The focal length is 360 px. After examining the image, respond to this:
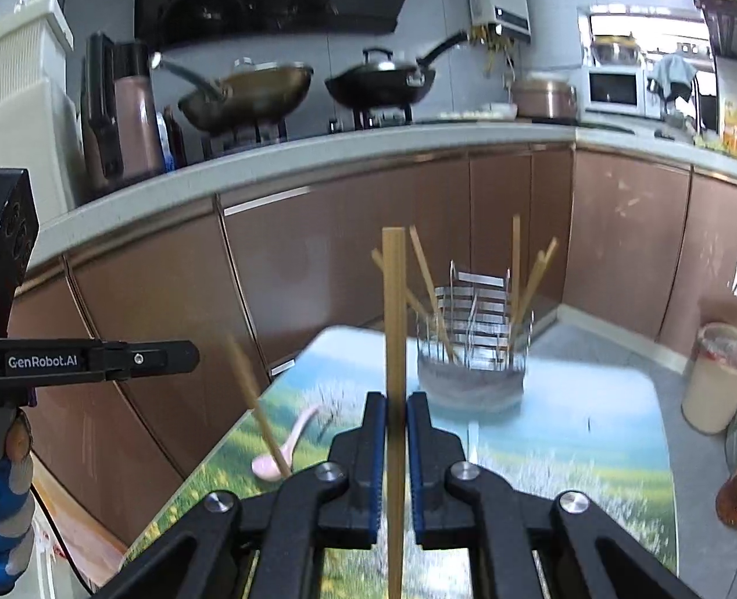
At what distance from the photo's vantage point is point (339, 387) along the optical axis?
0.526 meters

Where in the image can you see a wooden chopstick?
(393, 357)

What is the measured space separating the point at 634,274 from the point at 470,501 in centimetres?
129.3

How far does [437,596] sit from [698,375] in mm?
1026

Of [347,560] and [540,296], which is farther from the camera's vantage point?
[540,296]

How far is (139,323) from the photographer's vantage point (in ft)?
1.551

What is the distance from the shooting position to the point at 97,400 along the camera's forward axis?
1.477 feet

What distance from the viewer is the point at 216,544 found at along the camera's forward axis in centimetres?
5.2

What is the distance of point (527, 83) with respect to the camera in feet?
4.202

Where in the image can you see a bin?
[722, 375]

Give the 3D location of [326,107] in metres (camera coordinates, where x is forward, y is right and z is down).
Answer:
(1.073, -0.152, -0.645)

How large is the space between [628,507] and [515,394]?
0.695 feet

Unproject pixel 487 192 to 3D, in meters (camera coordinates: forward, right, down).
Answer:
(0.824, 0.293, -0.267)

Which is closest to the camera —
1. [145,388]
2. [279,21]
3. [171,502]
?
[171,502]

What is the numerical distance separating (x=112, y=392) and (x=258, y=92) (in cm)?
61.5

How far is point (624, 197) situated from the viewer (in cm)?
92.9

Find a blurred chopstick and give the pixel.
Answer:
(251,397)

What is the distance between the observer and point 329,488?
0.074 meters

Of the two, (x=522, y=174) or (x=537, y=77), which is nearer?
(x=522, y=174)

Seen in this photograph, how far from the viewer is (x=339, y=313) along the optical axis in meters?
0.690
